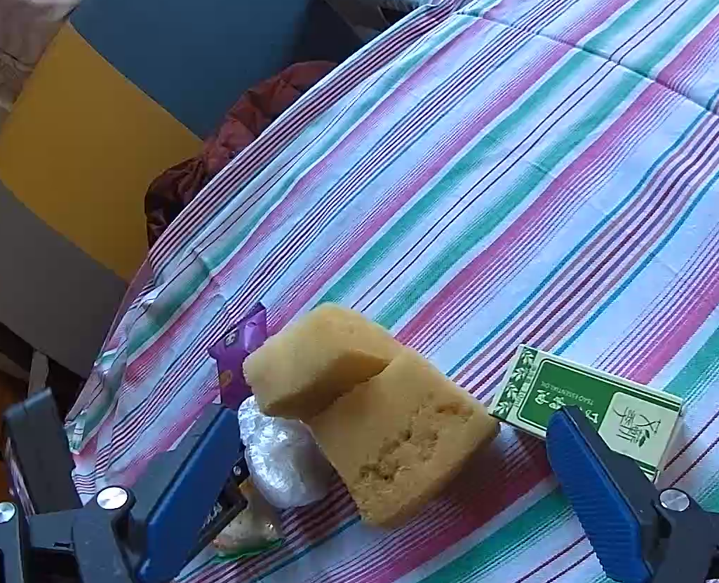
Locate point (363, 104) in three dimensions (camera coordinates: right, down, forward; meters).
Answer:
(0.002, -0.162, 0.351)

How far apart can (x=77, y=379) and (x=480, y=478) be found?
4.123ft

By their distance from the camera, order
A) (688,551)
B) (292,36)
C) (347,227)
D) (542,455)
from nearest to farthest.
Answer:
(688,551)
(542,455)
(347,227)
(292,36)

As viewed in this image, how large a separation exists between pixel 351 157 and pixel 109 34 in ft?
2.321

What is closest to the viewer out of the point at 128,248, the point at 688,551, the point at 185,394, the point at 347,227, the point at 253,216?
the point at 688,551

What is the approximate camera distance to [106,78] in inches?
26.67

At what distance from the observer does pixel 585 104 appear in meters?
0.216

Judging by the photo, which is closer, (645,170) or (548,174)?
(645,170)

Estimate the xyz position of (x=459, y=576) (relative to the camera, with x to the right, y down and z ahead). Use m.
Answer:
(0.041, 0.126, 0.157)

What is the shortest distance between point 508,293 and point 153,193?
0.579m

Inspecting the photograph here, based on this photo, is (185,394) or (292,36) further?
(292,36)

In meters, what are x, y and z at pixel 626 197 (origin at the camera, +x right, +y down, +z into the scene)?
(0.131, -0.047, 0.181)

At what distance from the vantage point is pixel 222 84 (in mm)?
750

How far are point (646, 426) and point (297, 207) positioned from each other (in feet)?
0.952

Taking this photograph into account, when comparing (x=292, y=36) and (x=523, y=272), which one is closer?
(x=523, y=272)

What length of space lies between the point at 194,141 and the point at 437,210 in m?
0.715

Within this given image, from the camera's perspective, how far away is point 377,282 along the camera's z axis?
25.8 cm

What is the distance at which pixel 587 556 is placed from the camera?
0.421 feet

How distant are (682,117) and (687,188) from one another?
5.2cm

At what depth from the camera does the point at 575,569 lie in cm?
12.9

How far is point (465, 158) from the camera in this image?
25.6 cm

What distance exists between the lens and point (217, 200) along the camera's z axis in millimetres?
407

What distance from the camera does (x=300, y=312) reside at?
11.34 inches
